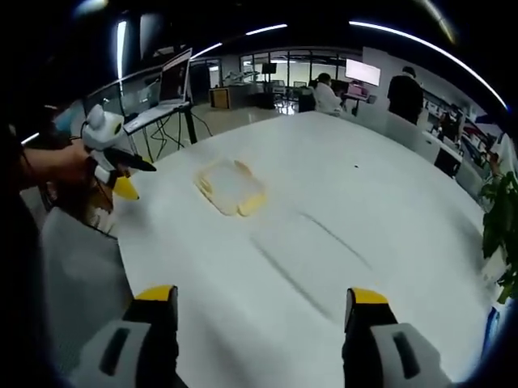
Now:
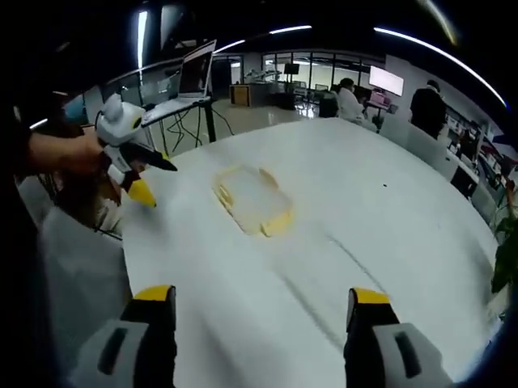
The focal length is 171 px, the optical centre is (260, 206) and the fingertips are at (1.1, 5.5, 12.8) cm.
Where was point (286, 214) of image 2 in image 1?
[261, 197]
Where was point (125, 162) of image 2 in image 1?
[109, 163]
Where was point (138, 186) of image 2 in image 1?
[123, 183]
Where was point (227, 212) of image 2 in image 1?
[207, 200]
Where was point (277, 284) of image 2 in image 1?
[255, 256]
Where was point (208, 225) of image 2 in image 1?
[191, 213]
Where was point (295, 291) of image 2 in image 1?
[271, 259]
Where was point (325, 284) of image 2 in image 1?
[301, 255]
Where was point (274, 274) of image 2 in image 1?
[251, 246]
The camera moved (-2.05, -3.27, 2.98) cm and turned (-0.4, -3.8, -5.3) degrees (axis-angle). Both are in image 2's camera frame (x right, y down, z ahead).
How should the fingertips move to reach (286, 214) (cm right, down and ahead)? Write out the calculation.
Same point in image 1: (261, 197)
Lens distortion: small
Without the rotation = (261, 197) rotated by (0.4, 3.8, 5.3) degrees = (273, 196)
Disparity in y = 196 - 214 = -18 px
Pixels from centre = 196 - 206 = -10 px
Depth = (focal length × move down - pixels from centre × move ahead) / disparity = (171 × (-3.27) - (-10) × 2.98) / (-18) = (-559.17 - (-29.8)) / (-18) = -529.37 / (-18) = 29.4 cm
Right of the camera ≈ 4.6 cm
Down from the camera ≈ 1.3 cm
Offset = (right, down, depth) - fingertips = (4.6, 1.3, 29.4) - (1.1, 5.5, 12.8) = (3.5, -4.2, 16.6) cm
Would closing now pinch that exact spot? no
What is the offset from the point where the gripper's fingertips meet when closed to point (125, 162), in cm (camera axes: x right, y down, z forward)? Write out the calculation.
Same point in image 1: (109, 163)
Lens distortion: too large to triangulate
Depth ≈ 20.0 cm
Right of the camera ≈ -21.2 cm
Down from the camera ≈ -7.0 cm
Offset = (right, down, depth) - fingertips = (-21.2, -7.0, 20.0) - (1.1, 5.5, 12.8) = (-22.3, -12.5, 7.2) cm
Would closing now pinch that exact spot? no
